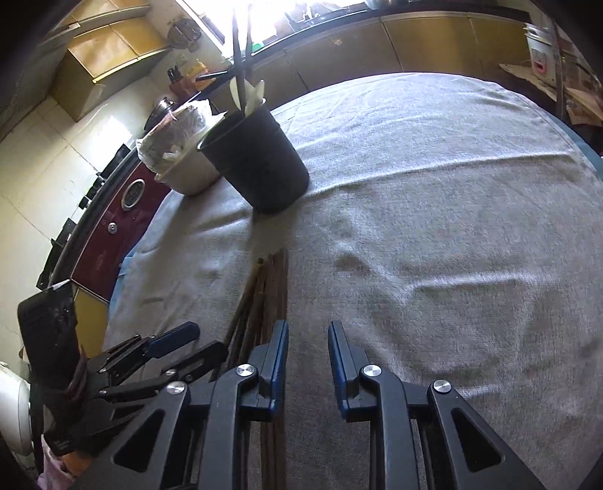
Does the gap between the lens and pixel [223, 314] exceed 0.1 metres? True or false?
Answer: true
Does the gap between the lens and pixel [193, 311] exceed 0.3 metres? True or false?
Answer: false
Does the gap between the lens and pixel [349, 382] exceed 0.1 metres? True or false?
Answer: false
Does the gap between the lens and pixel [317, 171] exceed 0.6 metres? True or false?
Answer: false
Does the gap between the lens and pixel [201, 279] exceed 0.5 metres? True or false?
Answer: false
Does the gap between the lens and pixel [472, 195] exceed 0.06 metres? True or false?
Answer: true
